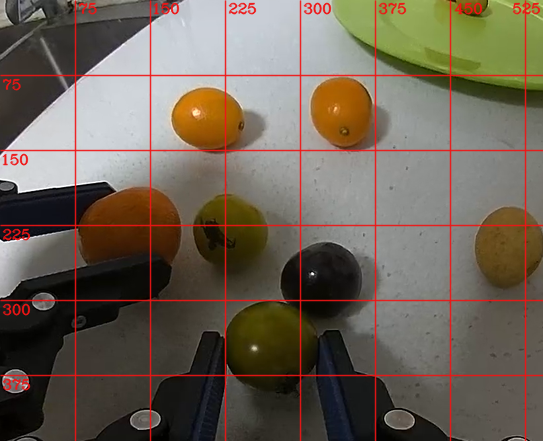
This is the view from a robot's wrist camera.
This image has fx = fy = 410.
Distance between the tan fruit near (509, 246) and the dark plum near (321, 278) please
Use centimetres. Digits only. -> 6.7
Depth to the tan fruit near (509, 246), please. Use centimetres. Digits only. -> 12.3
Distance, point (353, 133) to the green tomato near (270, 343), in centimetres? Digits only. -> 11.2
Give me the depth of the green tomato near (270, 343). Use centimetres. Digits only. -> 10.6
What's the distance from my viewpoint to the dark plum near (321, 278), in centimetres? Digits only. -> 13.0
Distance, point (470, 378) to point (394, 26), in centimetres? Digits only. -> 23.8
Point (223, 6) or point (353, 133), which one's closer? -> point (353, 133)
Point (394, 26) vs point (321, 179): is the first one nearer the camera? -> No.
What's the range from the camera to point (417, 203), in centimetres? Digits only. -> 16.8
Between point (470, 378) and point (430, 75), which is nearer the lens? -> point (470, 378)
